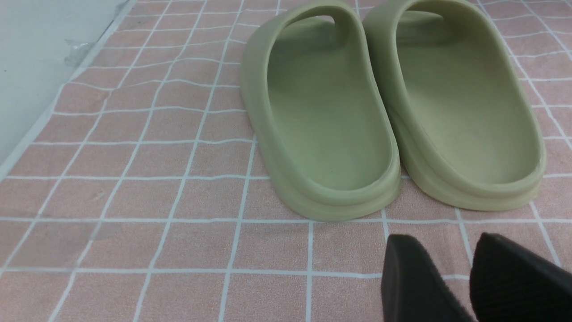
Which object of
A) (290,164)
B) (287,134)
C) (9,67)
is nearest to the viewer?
(290,164)

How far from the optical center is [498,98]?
0.283 m

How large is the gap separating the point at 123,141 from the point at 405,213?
0.763 feet

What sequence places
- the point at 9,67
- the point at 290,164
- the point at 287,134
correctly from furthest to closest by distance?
1. the point at 9,67
2. the point at 287,134
3. the point at 290,164

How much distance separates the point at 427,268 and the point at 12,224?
0.293 m

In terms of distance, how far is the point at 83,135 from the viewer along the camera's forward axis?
0.347m

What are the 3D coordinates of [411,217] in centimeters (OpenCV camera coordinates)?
(8.0, 3.3, 26.2)

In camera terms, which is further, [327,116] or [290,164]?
[327,116]

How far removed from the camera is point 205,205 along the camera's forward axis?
282mm

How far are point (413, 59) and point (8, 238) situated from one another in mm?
323

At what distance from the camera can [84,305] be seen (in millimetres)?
234

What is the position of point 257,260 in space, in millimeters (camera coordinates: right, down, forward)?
(-18, 58, 247)

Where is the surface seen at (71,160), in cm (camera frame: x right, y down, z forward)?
(-17.3, -0.4, 32.6)

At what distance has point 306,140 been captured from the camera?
0.980ft

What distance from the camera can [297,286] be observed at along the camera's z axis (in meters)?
0.232

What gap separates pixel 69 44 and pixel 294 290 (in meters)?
0.414

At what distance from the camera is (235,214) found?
10.79 inches

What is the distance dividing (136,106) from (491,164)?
0.298 m

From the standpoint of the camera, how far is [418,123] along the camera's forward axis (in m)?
0.243

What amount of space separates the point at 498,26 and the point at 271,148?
325 millimetres

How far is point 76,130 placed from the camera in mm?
353

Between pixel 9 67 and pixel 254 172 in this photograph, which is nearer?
pixel 254 172
